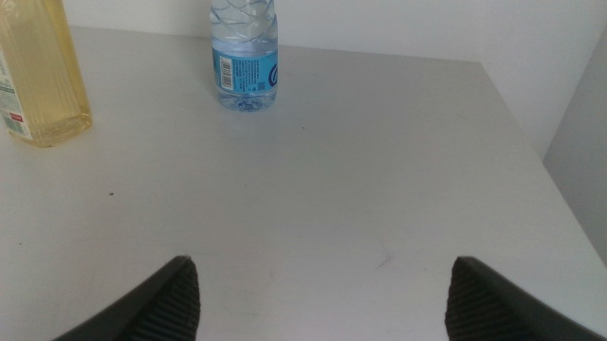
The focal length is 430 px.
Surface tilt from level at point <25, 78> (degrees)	89
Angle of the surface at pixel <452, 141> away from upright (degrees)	90
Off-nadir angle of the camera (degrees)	55
